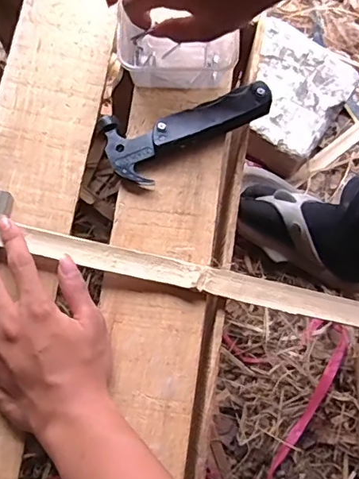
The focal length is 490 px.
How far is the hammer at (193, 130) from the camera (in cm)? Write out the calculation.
Opposite edges: (104, 146), (270, 108)
Real size across the view ≈ 15.7 cm
Size in the image = √((270 − 104)² + (146 − 108)²) = 170 px
Depth = focal length × real size / size in the image = 490 × 15.7 / 170 = 45.3 cm
